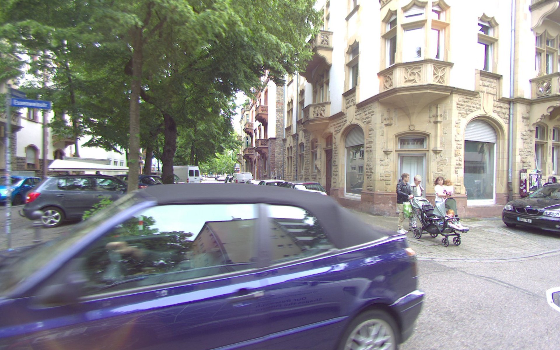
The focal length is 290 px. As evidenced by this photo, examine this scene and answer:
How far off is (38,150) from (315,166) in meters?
23.2

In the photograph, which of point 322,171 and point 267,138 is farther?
point 267,138

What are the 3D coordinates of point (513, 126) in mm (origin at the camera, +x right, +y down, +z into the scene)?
(9221, -1951, 11447)

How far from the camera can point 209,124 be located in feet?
90.4

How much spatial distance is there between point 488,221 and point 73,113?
562 inches

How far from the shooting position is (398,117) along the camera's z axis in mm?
11013

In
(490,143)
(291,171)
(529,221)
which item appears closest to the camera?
(529,221)

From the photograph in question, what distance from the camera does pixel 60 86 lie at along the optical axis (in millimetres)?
10045

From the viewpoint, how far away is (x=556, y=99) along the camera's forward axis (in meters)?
11.2

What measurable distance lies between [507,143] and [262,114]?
2430cm

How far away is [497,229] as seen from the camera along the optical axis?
27.8 ft

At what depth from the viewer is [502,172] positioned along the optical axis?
459 inches

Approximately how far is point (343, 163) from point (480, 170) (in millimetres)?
6005

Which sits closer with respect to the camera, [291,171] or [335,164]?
[335,164]

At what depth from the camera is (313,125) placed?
54.4 ft

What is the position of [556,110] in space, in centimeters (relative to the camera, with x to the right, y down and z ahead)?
(1151, -271, 1207)

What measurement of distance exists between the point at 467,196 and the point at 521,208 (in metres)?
2.84

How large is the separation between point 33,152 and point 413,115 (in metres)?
28.0

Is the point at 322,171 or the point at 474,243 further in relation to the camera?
the point at 322,171

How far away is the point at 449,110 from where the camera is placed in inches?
406

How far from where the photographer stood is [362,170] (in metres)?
12.2

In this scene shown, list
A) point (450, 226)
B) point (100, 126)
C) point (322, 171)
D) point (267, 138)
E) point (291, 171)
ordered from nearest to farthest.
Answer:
1. point (450, 226)
2. point (100, 126)
3. point (322, 171)
4. point (291, 171)
5. point (267, 138)

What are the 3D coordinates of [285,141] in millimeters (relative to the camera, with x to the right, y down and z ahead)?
(282, -2954, 24465)
